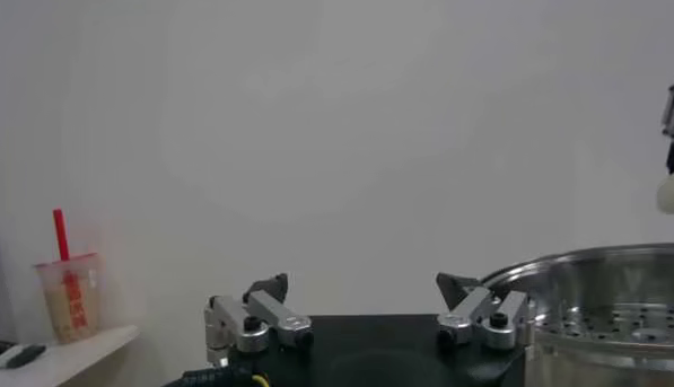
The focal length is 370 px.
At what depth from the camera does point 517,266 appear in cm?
46.7

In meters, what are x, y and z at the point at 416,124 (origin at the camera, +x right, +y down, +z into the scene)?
(0.138, -0.120, 0.644)

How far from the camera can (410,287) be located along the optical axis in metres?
0.647

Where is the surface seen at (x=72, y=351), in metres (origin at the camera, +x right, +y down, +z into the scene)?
(-0.422, 0.252, 0.596)

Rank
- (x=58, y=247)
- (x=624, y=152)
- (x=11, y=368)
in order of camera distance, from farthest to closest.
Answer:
(x=58, y=247), (x=624, y=152), (x=11, y=368)

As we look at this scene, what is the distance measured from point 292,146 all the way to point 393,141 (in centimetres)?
17.8

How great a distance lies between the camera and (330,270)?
65.9 cm

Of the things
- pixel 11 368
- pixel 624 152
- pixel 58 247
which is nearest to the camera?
pixel 11 368

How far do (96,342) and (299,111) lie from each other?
523mm

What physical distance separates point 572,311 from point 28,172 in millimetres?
935

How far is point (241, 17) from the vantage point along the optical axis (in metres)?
0.669

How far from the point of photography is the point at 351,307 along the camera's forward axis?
2.148 feet

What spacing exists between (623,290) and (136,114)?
2.647ft

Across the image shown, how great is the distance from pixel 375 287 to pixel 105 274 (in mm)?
502

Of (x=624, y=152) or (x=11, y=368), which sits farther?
(x=624, y=152)

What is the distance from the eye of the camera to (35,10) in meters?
0.700

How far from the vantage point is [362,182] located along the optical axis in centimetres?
65.3

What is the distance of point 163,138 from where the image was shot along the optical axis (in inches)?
26.92

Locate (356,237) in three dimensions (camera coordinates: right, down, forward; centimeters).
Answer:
(3.4, 7.8, 65.5)

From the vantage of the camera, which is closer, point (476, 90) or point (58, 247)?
point (476, 90)

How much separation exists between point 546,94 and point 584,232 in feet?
0.808

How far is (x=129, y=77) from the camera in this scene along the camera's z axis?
0.688 metres

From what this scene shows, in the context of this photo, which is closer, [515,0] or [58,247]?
[515,0]
